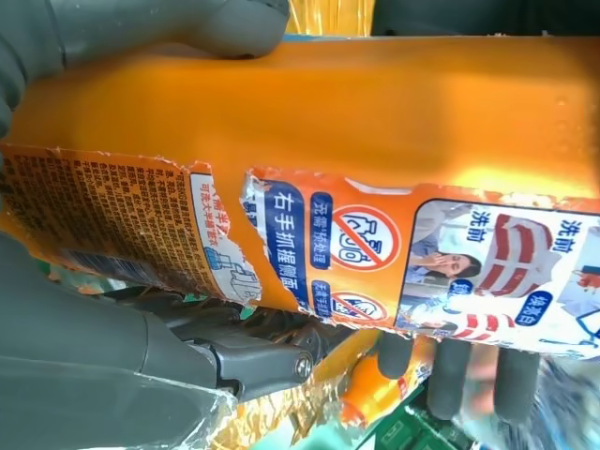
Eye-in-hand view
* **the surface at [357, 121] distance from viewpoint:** 88 mm
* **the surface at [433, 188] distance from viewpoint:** 84 mm
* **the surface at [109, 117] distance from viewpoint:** 100 mm
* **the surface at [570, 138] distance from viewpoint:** 80 mm
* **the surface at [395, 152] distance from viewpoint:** 85 mm
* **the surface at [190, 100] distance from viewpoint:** 96 mm
